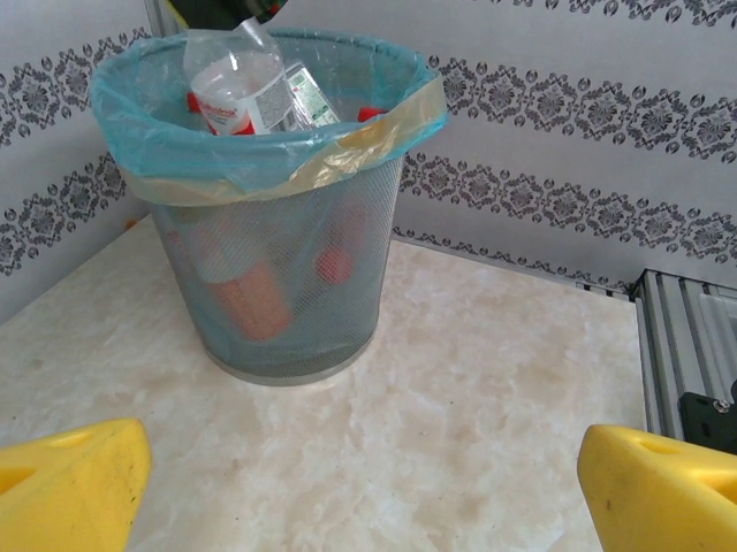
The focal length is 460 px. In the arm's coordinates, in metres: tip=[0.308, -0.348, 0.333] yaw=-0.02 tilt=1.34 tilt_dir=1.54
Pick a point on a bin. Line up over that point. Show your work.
Bin: at (288, 322)
Where the gripper would land: below the picture
Error right in the picture ≈ -0.058 m
Error up in the picture ≈ 0.242 m
Picture right, in the arm's axes = (cos(yaw), sin(yaw)) = (cos(-0.02), sin(-0.02)) = (1.000, -0.020)
Picture up, in the arm's axes = (-sin(yaw), cos(yaw)) = (0.020, 1.000)
Move = error right × picture right + error up × picture up = -0.058 × (1.000, -0.020) + 0.242 × (0.020, 1.000) = (-0.053, 0.243) m
New position = tip + move = (0.308, -0.348) + (-0.053, 0.243) = (0.255, -0.105) m
Length of the move = √((-0.053)² + 0.243²) = 0.249 m
Already lined up (within 0.02 m)? 0.249 ≥ 0.02, so no
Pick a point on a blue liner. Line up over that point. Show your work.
Blue liner: at (207, 161)
Where the gripper would land: below the picture
Error right in the picture ≈ -0.092 m
Error up in the picture ≈ 0.205 m
Picture right, in the arm's axes = (cos(yaw), sin(yaw)) = (cos(-0.02), sin(-0.02)) = (1.000, -0.020)
Picture up, in the arm's axes = (-sin(yaw), cos(yaw)) = (0.020, 1.000)
Move = error right × picture right + error up × picture up = -0.092 × (1.000, -0.020) + 0.205 × (0.020, 1.000) = (-0.088, 0.207) m
New position = tip + move = (0.308, -0.348) + (-0.088, 0.207) = (0.220, -0.141) m
Length of the move = √((-0.088)² + 0.207²) = 0.225 m
Already lined up (within 0.02 m)? 0.225 ≥ 0.02, so no
